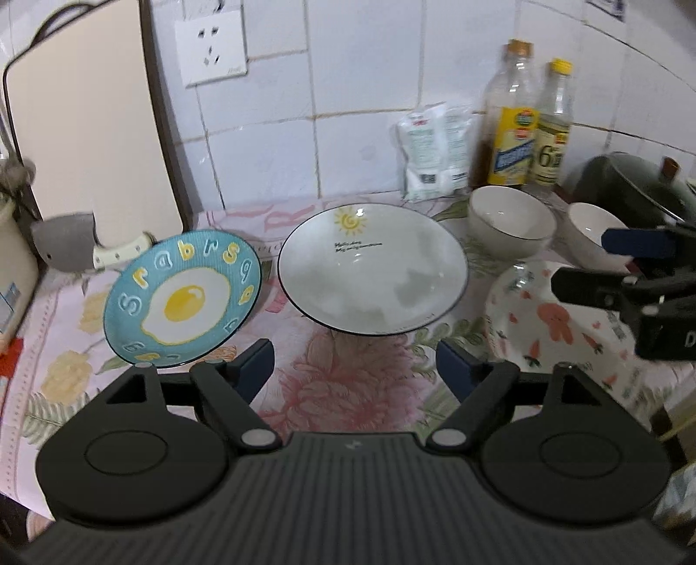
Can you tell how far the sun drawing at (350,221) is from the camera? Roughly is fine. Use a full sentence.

The camera sees the sun drawing at (350,221) at a depth of 41 centimetres.

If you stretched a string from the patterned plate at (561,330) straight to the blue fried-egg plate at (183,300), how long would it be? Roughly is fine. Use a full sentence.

The distance of the patterned plate at (561,330) from the blue fried-egg plate at (183,300) is about 43 centimetres.

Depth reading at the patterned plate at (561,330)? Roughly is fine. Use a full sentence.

The camera is separated from the patterned plate at (561,330) by 30 centimetres.

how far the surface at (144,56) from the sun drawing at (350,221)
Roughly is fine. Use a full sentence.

The direct distance between the surface at (144,56) and the sun drawing at (350,221) works out to 35 centimetres.

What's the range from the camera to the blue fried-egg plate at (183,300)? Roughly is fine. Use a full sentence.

Measured from the camera, the blue fried-egg plate at (183,300) is 34 centimetres away.

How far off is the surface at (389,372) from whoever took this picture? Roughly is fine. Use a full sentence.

The range from the camera to the surface at (389,372) is 28 centimetres.

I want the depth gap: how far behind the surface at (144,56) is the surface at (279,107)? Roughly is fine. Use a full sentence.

Measured from the camera, the surface at (279,107) sits behind the surface at (144,56) by 12 centimetres.

